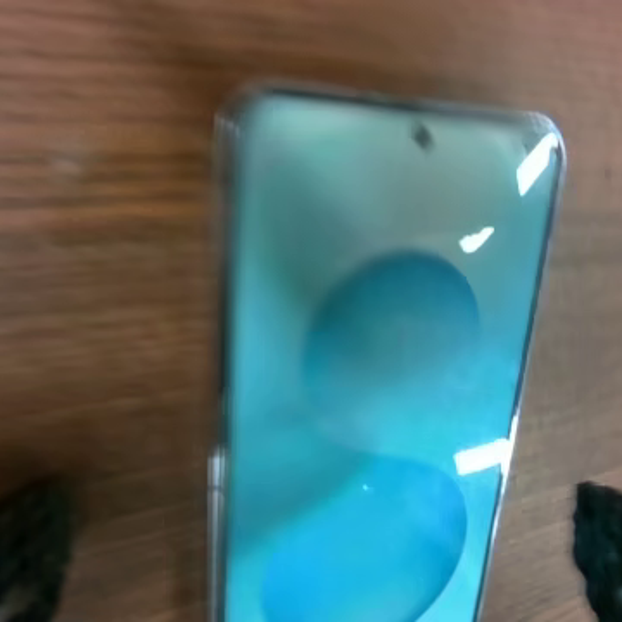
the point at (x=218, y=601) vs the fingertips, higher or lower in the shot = lower
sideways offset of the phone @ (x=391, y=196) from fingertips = right: 1.2 cm
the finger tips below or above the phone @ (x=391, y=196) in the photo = below
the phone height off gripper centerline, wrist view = up: 4.7 cm
